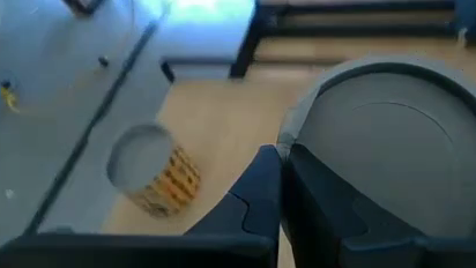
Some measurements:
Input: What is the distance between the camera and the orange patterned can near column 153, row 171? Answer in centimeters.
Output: 29.6 cm
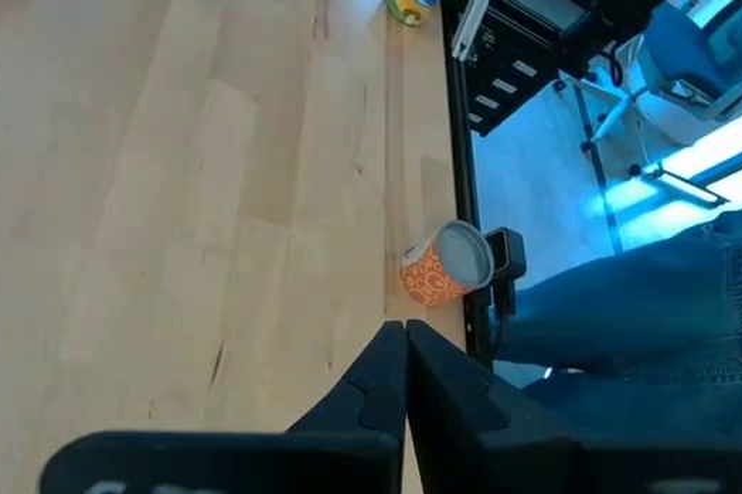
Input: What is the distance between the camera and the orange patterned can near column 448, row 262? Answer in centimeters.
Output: 40.1 cm
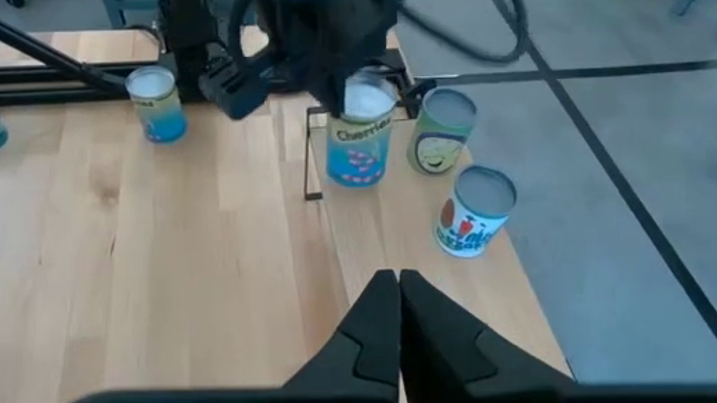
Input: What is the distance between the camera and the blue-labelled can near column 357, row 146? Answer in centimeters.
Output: 47.4 cm
